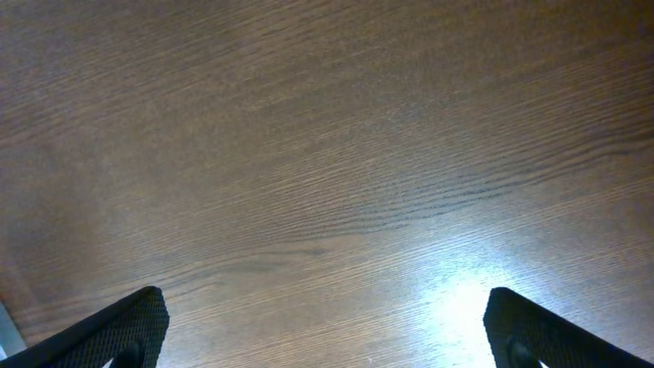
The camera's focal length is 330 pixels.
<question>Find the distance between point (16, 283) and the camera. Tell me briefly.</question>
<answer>The z-distance from the camera to point (16, 283) is 30.6 centimeters.</answer>
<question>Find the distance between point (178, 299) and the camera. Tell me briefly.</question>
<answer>The z-distance from the camera to point (178, 299) is 30.4 centimeters.</answer>
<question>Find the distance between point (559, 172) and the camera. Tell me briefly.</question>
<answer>The z-distance from the camera to point (559, 172) is 27.3 centimeters.</answer>
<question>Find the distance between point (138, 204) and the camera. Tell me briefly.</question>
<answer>The z-distance from the camera to point (138, 204) is 28.9 centimeters.</answer>
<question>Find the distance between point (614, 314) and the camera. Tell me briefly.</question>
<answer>The z-distance from the camera to point (614, 314) is 29.5 centimeters.</answer>
